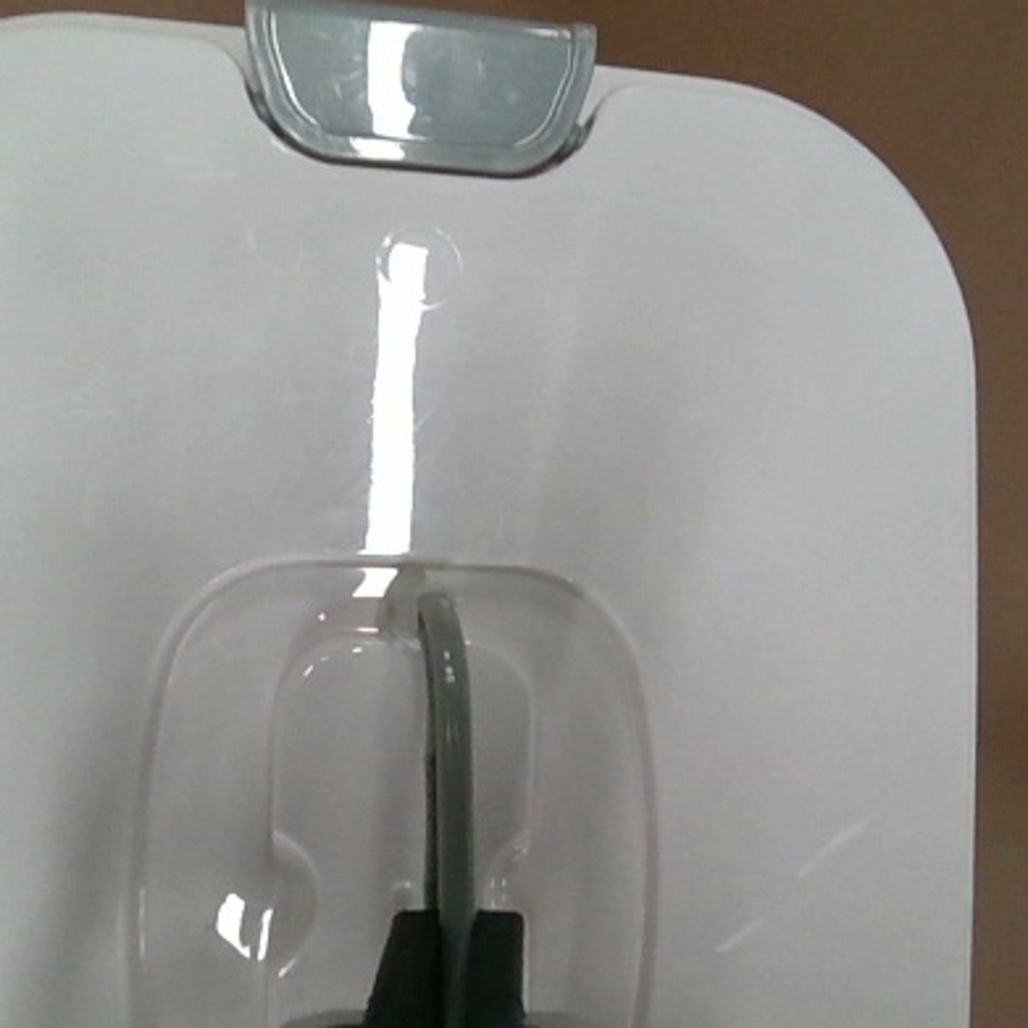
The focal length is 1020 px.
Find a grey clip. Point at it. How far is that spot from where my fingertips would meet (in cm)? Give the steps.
Where the fingertips would meet: pixel (454, 975), depth ≈ 16.4 cm
Grey clip: pixel (379, 85), depth ≈ 18.4 cm
Ahead = object depth - fingertip depth = 18.4 - 16.4 = 2.0 cm
Right of the fingertips ≈ -1.5 cm
Down from the fingertips ≈ -15.4 cm
Total distance = √(ahead² + right² + down²) = √(2.0² + (-1.5)² + (-15.4)²) = 15.6 cm
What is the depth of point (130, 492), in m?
0.19
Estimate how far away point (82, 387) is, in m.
0.19
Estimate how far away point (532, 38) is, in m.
0.19
